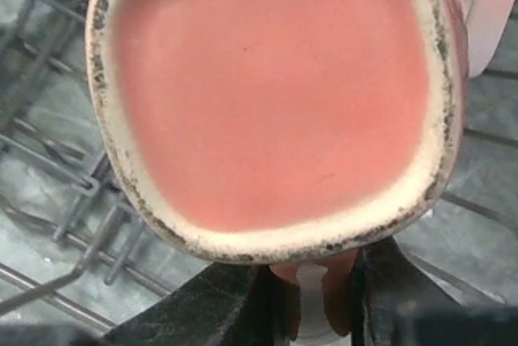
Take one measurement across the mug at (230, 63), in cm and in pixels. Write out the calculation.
True size ≈ 4.5 cm
Opposite edges: (89, 73), (465, 48)
Size in pixels = √((465 - 89)² + (73 - 48)²) = 377 px
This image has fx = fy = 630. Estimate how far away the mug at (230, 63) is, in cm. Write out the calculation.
Distance = focal length × true size / size in pixels = 630 × 4.5 / 377 = 7.5 cm
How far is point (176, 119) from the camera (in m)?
0.076
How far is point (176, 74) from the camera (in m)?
0.075
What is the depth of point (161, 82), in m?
0.075
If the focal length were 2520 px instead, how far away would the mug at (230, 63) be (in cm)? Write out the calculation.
Distance = focal length × true size / size in pixels = 2520 × 4.5 / 377 = 30.1 cm
